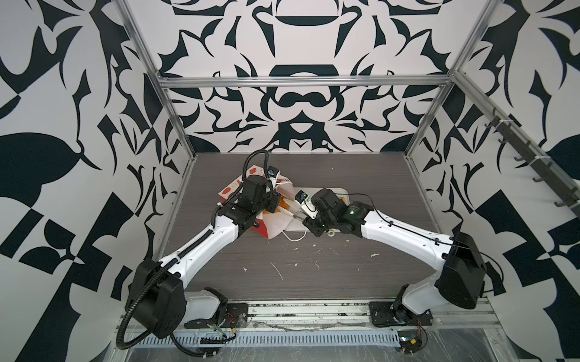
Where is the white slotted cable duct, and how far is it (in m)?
(295, 337), 0.715 m
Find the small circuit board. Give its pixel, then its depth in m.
(410, 341), 0.708 m
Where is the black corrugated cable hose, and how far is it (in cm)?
(120, 331), 35.5 cm
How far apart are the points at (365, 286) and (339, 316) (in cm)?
14.0
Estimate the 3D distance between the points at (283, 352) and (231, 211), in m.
0.472
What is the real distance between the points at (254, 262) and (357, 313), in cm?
39.5
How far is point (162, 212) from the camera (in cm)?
101.8
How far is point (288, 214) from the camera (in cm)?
83.9
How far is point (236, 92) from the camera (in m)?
1.008
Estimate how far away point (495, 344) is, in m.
0.701
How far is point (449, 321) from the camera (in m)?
0.736
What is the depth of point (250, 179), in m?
0.627
